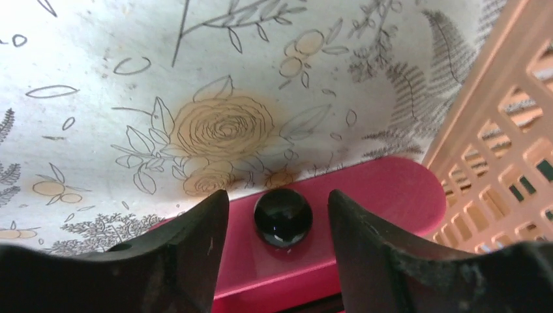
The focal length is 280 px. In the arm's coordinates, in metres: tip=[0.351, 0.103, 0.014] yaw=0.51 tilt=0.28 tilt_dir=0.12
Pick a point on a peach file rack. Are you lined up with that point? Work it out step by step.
Peach file rack: pixel (488, 159)
Where the gripper would land: (277, 194)
Error right in the picture ≈ 0.098 m
Error up in the picture ≈ 0.023 m
Picture right, in the arm's axes = (cos(yaw), sin(yaw)) = (cos(0.51), sin(0.51)) = (0.873, 0.488)
Picture up, in the arm's axes = (-sin(yaw), cos(yaw)) = (-0.488, 0.873)
Move = error right × picture right + error up × picture up = 0.098 × (0.873, 0.488) + 0.023 × (-0.488, 0.873) = (0.074, 0.068) m
Target = tip + move = (0.351, 0.103) + (0.074, 0.068) = (0.425, 0.171) m
Length of the move = √(0.074² + 0.068²) = 0.100 m
Lined up (within 0.02 m)? 0.100 ≥ 0.02, so no
